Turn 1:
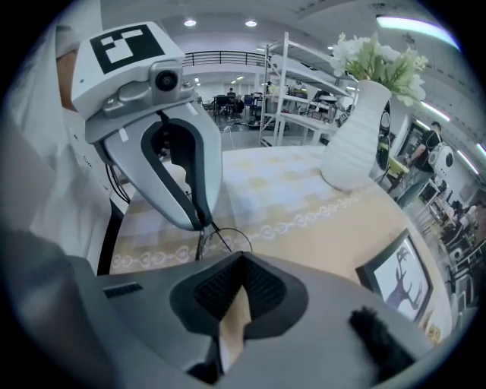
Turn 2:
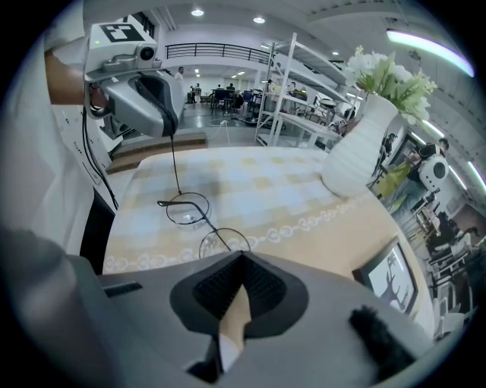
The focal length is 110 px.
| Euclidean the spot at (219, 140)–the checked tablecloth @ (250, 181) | 2.2 m |
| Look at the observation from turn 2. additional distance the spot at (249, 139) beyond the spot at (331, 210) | 2.1 m |
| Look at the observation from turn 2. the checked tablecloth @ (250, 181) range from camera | 0.2 m |
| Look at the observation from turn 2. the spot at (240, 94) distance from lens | 3.0 m |
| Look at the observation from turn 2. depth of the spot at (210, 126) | 1.9 m |
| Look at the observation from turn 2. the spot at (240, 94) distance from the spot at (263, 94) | 1.9 m |
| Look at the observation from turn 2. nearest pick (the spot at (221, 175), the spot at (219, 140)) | the spot at (221, 175) |
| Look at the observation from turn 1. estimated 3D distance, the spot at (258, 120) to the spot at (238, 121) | 0.6 m |
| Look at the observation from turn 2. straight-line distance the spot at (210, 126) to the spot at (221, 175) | 2.3 m |
